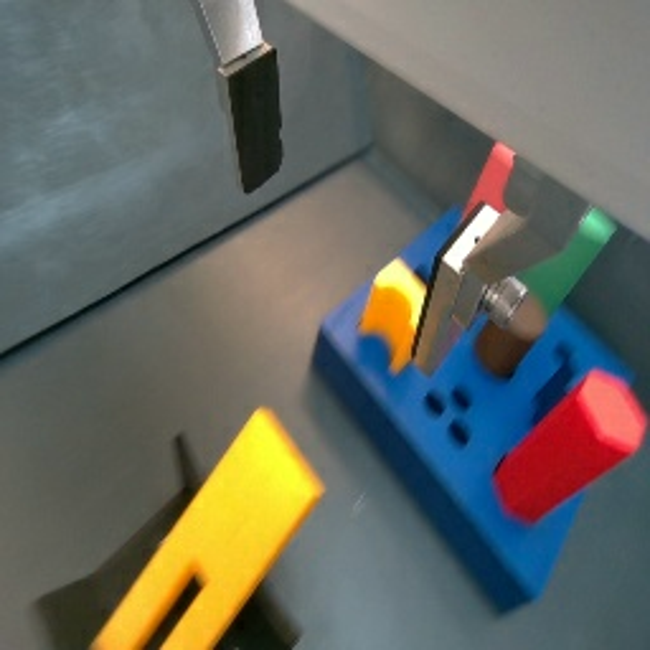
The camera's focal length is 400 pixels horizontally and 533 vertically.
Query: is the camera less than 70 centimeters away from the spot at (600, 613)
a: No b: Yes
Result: b
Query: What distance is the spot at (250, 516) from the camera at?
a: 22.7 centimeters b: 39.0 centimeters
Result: a
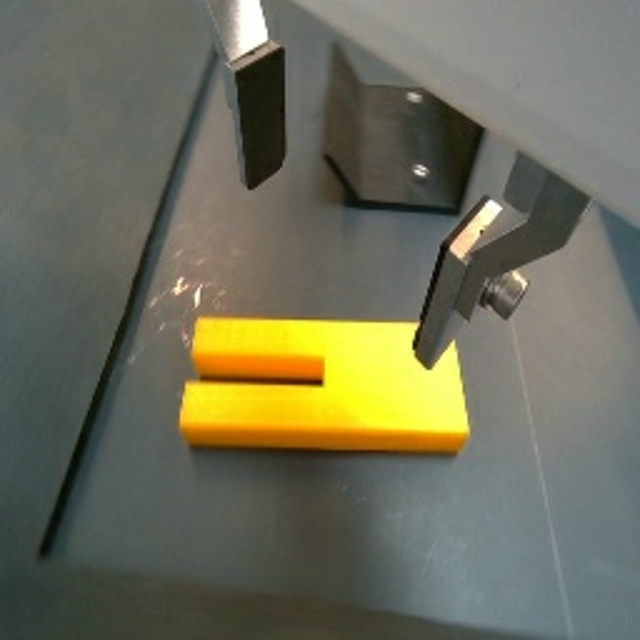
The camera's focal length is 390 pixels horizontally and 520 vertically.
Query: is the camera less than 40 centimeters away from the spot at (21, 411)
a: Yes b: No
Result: a
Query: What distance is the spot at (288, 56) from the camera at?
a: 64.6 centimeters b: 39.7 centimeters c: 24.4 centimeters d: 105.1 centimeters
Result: b
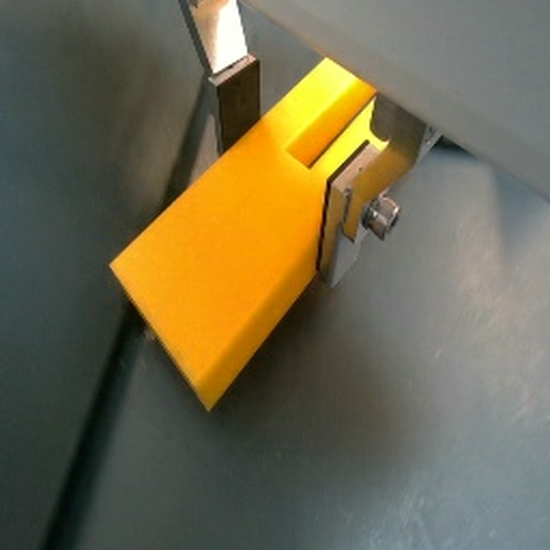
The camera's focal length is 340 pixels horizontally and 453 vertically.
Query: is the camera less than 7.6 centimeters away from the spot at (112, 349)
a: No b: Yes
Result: a
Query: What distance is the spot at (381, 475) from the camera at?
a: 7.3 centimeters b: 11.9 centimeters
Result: b
